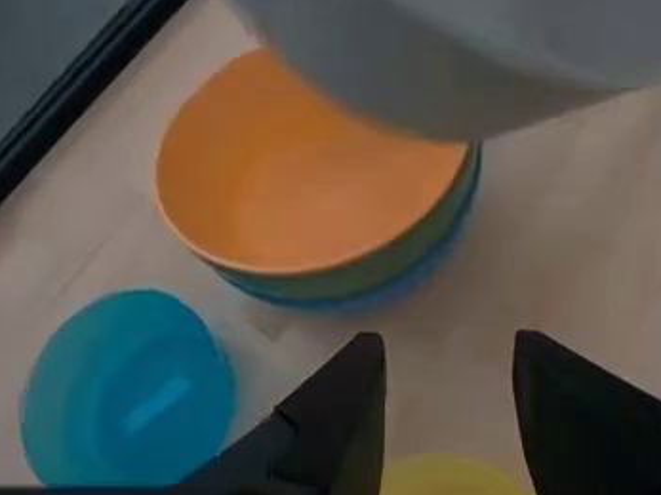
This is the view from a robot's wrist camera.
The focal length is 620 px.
Q1. The surface at x=8, y=315 — depth? Tell me briefly.
A1. Approximately 45.3 centimetres.

Q2. Please give distance of the surface at x=183, y=417 from the orange bowl near x=298, y=200. Tell me briefly.
A2. Estimated: 14.9 centimetres.

Q3. Under 90 centimetres from the camera, the surface at x=105, y=118? (yes/no)
A3. yes

Q4. Work out whether the surface at x=458, y=309 or the surface at x=210, y=469 is the more distant one. Tell me briefly.
A4. The surface at x=458, y=309 is further.

Q5. The surface at x=14, y=109 farther than the surface at x=183, y=417 by? Tell me briefly.
A5. Estimated 131.3 centimetres.

Q6. What's the distance from my viewpoint to the orange bowl near x=298, y=200? Tell me briefly.
A6. Roughly 35.8 centimetres.

Q7. Please tell me the depth of the surface at x=258, y=145 as seen from the camera. Tell me briefly.
A7. The depth is 36.4 centimetres.

